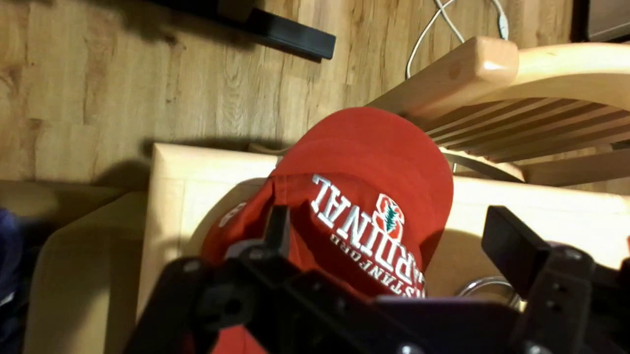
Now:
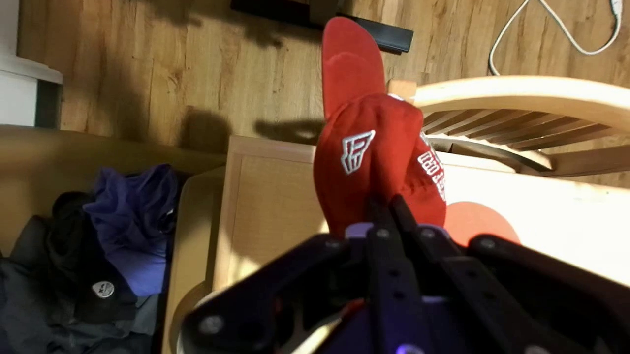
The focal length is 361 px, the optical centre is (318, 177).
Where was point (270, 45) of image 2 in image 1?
[161, 40]
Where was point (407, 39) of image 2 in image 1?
[330, 44]
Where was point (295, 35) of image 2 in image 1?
[194, 30]
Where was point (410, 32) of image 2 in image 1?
[333, 38]
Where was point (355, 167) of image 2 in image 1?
moved
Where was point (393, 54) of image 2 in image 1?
[312, 62]
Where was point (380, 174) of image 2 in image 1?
moved
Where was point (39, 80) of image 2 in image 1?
out of view
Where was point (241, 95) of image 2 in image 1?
[120, 105]
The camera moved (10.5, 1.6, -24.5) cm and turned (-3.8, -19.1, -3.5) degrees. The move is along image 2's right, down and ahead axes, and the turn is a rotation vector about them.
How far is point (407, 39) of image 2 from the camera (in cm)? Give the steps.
In image 1: (330, 44)
Lens distortion: small
Corrected for the turn = (330, 44) rotated by (3.8, 19.1, 3.5) degrees = (469, 10)
Shift in x = 469 - 407 = 62 px
Pixels from centre = 469 - 318 = 151 px
Depth = (focal length · move right - pixels from centre · move ahead) / shift = (361 · 10.5 - 151 · (-24.5)) / 62 = (3790.5 - (-3699.5)) / 62 = 7490 / 62 = 120.8 cm
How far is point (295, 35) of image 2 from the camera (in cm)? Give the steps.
In image 1: (194, 30)
Lens distortion: small
Corrected for the turn = (194, 30) rotated by (3.8, 19.1, 3.5) degrees = (327, 6)
Shift in x = 327 - 295 = 32 px
Pixels from centre = 327 - 318 = 9 px
Depth = (focal length · move right - pixels from centre · move ahead) / shift = (361 · 10.5 - 9 · (-24.5)) / 32 = (3790.5 - (-220.5)) / 32 = 4011 / 32 = 125.3 cm
